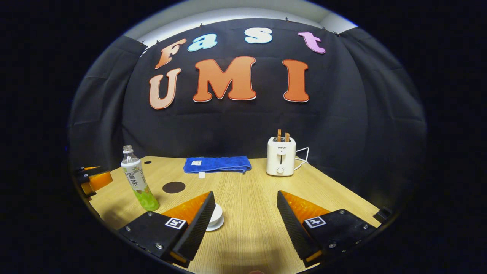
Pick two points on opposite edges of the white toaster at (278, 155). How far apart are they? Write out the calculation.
Real size ~ 12.1 cm
Edge pixels: (267, 155), (295, 157)
Apparent size = sqrt((295 - 267)**2 + (157 - 155)**2) = 28 px
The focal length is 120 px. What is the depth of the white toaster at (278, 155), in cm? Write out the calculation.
Depth = focal length * real size / apparent size = 120 * 12.1 / 28 = 51.9 cm
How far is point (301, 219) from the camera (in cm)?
7.0
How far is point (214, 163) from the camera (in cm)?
59.9
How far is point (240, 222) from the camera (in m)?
0.227
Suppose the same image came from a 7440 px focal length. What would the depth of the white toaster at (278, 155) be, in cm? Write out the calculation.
Depth = focal length * real size / apparent size = 7440 * 12.1 / 28 = 3215.1 cm
